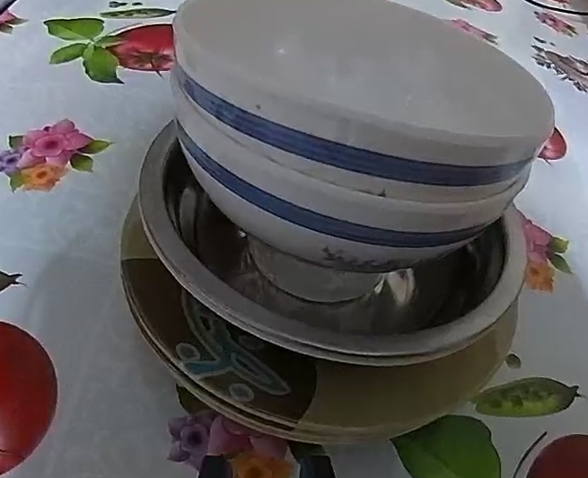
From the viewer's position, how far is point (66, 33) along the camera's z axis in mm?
346

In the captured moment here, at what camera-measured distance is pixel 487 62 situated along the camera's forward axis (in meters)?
0.174

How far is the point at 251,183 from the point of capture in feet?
0.432

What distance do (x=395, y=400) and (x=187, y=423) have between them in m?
0.073

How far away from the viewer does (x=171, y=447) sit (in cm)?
17.4

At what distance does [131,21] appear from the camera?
1.196 feet

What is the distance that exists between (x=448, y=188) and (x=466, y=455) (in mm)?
115

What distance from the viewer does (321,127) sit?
0.373 feet

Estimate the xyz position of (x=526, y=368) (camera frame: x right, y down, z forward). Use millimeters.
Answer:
(101, 52, 218)

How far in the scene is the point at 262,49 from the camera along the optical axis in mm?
165

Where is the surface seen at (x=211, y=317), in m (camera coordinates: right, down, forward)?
(-0.026, 0.024, 0.170)

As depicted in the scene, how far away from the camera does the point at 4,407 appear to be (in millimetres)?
172

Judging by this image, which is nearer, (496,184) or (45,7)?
(496,184)

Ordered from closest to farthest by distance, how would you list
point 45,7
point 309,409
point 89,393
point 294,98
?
point 294,98 < point 309,409 < point 89,393 < point 45,7

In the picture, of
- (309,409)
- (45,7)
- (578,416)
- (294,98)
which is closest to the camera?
(294,98)

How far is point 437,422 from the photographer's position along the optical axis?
0.195 meters

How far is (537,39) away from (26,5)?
0.451m

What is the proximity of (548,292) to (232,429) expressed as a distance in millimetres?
166

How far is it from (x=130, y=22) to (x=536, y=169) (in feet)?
0.942

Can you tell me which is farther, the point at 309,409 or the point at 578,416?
the point at 578,416

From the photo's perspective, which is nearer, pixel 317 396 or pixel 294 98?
pixel 294 98

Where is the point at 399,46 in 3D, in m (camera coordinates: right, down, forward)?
(0.037, -0.068, 0.183)

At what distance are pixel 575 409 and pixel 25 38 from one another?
0.397 metres
